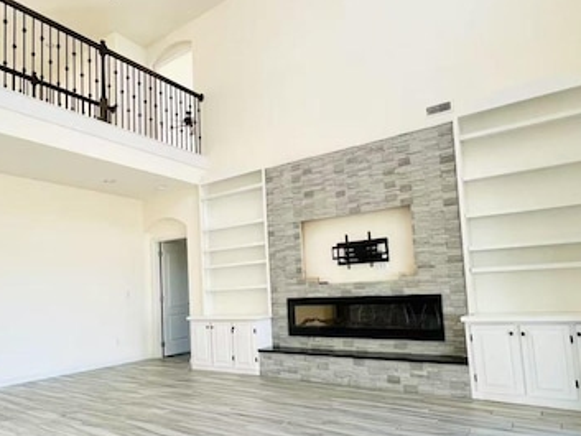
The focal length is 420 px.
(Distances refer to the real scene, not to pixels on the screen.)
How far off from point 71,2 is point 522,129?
23.4ft

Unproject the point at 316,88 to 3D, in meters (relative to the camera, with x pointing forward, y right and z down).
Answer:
(6.33, 0.32, -1.84)

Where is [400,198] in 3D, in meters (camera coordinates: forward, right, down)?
(5.44, 1.31, -0.21)

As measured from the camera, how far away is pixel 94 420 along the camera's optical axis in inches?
144

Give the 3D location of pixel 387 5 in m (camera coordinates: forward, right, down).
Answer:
(5.96, 1.20, -2.73)

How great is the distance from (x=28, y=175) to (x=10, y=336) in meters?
2.36

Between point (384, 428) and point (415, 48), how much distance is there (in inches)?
177

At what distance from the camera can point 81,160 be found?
5302 millimetres

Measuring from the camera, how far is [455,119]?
5086 millimetres

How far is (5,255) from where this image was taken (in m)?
5.51

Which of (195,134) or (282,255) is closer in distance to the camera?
(282,255)

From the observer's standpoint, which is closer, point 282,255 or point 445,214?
point 445,214

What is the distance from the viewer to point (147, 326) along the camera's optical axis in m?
7.48

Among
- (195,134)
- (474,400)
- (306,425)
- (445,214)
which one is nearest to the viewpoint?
(306,425)

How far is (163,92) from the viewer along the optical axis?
24.3 ft

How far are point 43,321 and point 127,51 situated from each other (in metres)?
5.37

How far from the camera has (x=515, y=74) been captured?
5.07 m

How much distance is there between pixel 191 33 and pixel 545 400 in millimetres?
7654

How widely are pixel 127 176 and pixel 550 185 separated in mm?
5396

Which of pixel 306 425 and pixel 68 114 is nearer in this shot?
pixel 306 425

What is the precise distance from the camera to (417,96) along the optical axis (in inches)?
219

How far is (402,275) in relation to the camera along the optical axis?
17.7 feet

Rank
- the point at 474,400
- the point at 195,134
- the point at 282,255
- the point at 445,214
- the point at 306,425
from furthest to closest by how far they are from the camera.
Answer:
the point at 195,134 → the point at 282,255 → the point at 445,214 → the point at 474,400 → the point at 306,425
